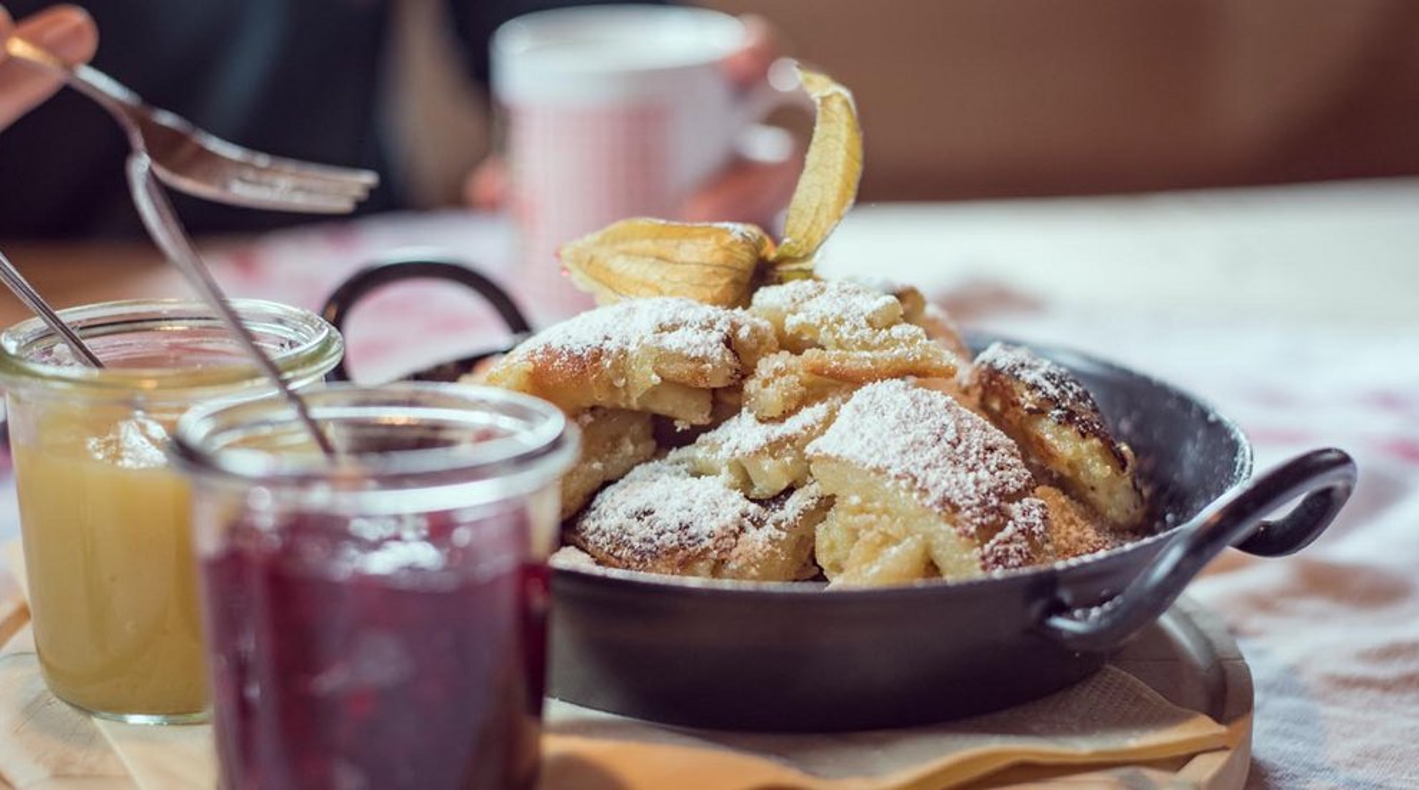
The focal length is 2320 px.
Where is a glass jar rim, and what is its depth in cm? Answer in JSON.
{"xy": [383, 406], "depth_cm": 49.2}
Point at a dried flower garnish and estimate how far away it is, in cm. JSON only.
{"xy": [733, 243], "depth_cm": 62.5}
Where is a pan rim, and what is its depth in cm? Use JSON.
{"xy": [948, 584], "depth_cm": 51.6}
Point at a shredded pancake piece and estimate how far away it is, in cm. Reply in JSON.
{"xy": [638, 357], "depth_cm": 57.5}
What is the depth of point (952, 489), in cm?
54.6
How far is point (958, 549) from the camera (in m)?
0.540
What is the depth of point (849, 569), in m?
0.546
